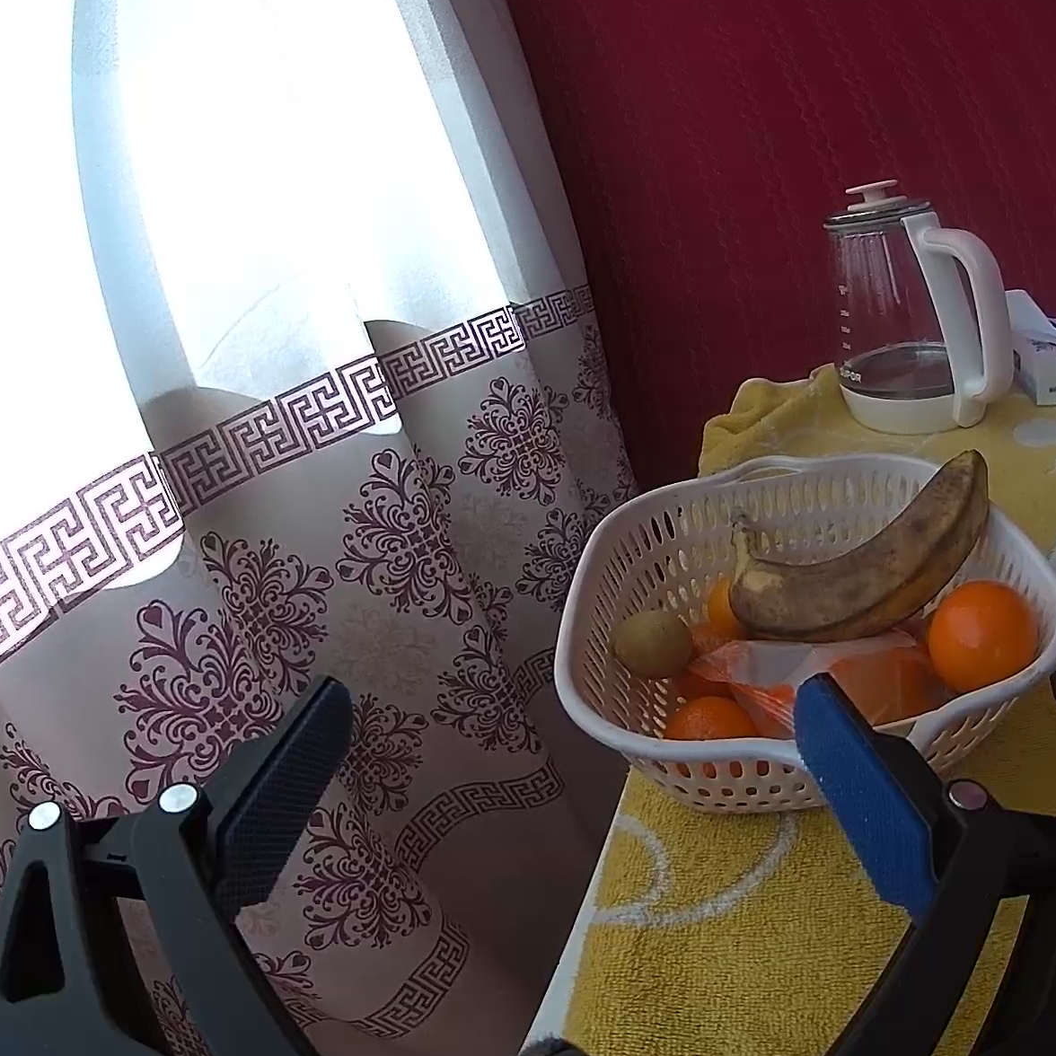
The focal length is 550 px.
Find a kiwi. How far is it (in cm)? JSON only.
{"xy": [651, 641], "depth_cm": 19.3}
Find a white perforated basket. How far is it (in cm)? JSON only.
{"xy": [661, 548], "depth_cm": 25.8}
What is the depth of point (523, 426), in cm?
58.9
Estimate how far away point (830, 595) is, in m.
0.169
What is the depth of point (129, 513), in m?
0.213
